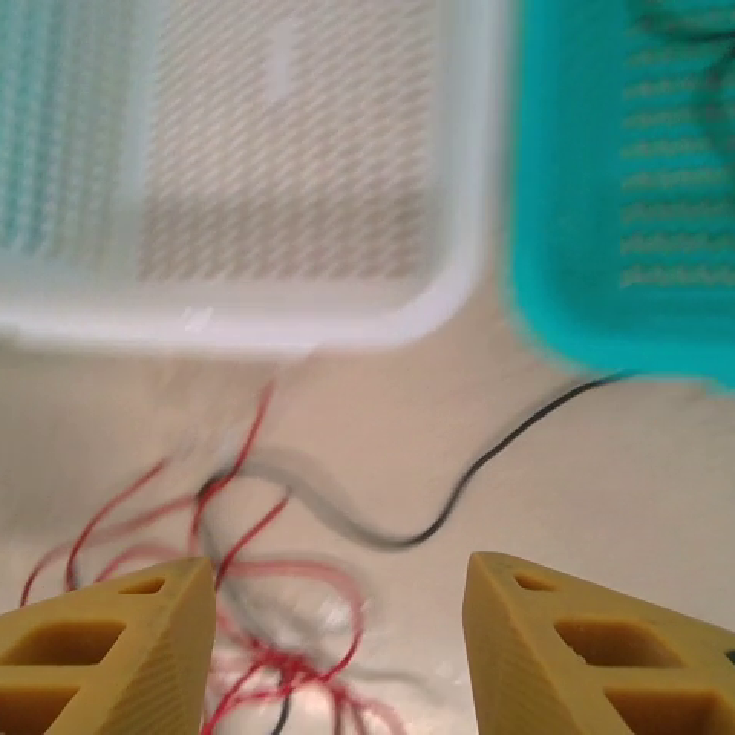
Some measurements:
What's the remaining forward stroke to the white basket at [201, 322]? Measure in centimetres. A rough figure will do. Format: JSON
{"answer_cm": 15}
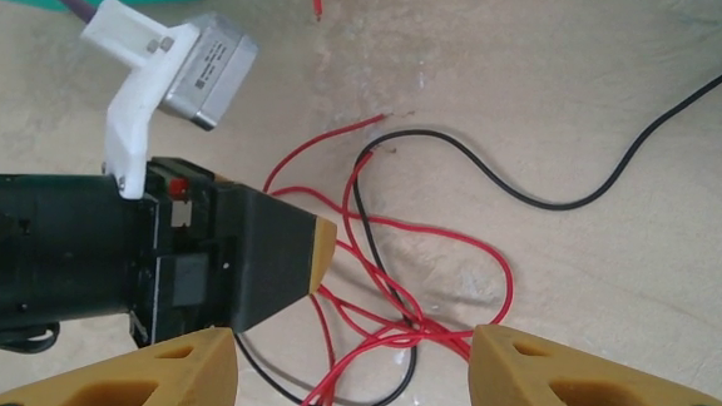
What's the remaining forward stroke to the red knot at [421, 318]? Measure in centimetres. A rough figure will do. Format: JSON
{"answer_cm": 14}
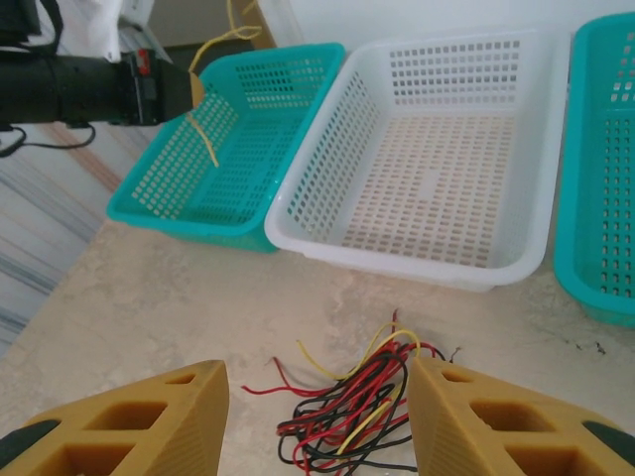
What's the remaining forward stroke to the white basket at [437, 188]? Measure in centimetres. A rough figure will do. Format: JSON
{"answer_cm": 40}
